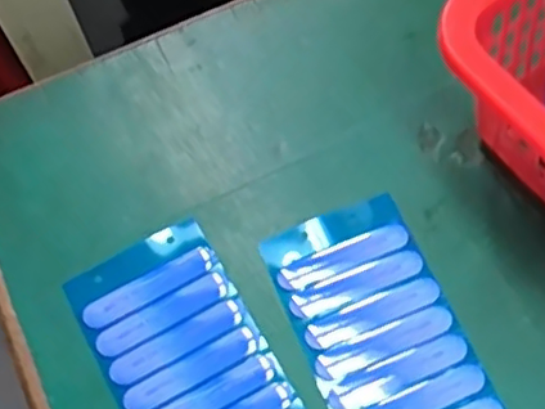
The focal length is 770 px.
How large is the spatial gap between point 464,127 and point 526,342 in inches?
3.53

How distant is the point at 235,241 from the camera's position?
0.289m

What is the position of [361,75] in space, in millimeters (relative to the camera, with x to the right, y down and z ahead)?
(37, -53, 319)

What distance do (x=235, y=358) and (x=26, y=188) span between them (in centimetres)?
11.1

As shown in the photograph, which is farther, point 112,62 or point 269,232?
point 112,62

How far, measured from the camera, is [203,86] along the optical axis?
328 millimetres

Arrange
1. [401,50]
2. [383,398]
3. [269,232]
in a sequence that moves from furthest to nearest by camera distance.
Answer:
1. [401,50]
2. [269,232]
3. [383,398]

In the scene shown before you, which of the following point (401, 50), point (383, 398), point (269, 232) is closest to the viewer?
point (383, 398)

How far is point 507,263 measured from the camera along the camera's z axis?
0.278 m

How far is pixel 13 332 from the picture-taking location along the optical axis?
0.278 meters

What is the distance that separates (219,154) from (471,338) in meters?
0.121

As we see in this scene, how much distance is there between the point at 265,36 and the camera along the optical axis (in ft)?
1.093

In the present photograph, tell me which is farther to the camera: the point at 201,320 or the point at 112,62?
the point at 112,62

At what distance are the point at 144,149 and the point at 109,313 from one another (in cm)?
7.1

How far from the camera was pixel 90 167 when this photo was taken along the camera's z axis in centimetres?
31.1

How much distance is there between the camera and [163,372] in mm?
266

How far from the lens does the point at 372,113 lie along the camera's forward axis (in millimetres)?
310

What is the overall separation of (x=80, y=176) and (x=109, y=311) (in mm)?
62

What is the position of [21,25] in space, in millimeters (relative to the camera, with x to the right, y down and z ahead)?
(-141, -100, 437)

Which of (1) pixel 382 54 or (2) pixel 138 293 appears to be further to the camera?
(1) pixel 382 54

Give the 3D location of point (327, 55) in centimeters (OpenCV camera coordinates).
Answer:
(2.3, -6.2, 32.5)

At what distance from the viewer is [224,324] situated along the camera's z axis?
0.275 meters
